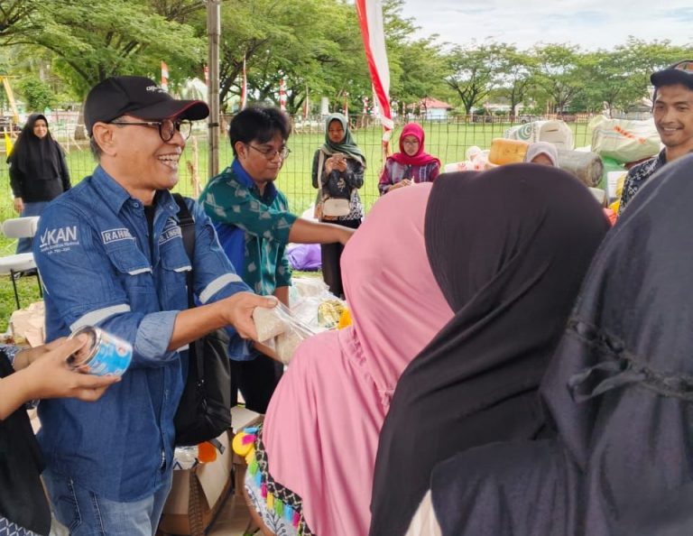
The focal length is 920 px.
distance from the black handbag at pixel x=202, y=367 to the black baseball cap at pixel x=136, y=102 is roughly 57.2 cm
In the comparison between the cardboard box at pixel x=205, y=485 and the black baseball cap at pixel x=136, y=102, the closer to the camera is the black baseball cap.
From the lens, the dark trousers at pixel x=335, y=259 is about 434.8 cm away.
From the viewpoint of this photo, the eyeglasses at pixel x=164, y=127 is 184.4 cm away.
